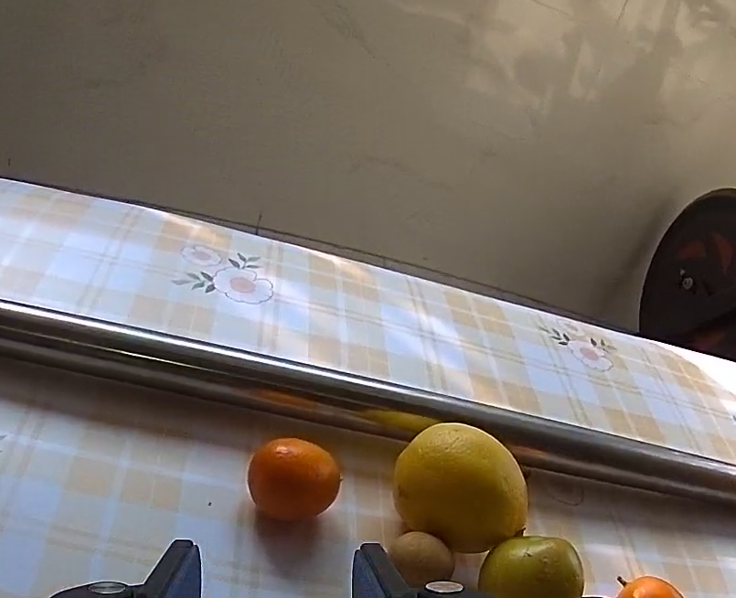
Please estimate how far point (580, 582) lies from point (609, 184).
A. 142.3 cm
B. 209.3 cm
A.
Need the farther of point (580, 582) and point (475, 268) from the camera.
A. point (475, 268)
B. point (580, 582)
A.
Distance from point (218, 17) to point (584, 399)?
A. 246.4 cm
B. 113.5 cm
B.
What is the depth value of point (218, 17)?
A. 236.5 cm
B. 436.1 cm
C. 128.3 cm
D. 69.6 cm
C.
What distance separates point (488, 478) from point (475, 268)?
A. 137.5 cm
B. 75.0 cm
A.
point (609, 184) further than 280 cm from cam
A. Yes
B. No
B.
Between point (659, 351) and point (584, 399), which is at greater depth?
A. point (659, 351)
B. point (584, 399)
A.
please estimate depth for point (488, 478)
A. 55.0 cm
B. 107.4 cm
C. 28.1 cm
C.
